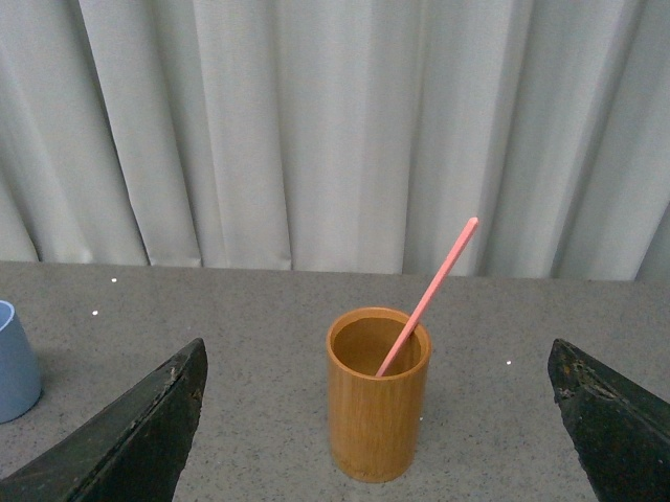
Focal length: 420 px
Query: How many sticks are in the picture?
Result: One stick
Query: Next: the cup seen at (17, 361) or the spot at pixel (339, 163), which is closer to the camera?
Result: The cup seen at (17, 361).
Query: Please tell me the depth of the pink chopstick seen at (436, 288) as seen from the camera. [millimeters]
Result: 323 mm.
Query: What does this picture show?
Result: A brown cup with a pink stick in it stands on a grey surface in front of a pale curtain, with a blue cup at the left edge and dark gripper fingers in the foreground.
Query: Is the spot at pixel (89, 16) nearer to the point the photo was taken from than the spot at pixel (48, 481)? Yes or no?
Result: No.
Query: Quick one: depth of the holder seen at (377, 409)? [millimeters]
Result: 306 mm.
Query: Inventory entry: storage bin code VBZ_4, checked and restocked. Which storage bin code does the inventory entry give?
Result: VBZ_4
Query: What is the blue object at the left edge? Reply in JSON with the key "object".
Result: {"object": "cup"}
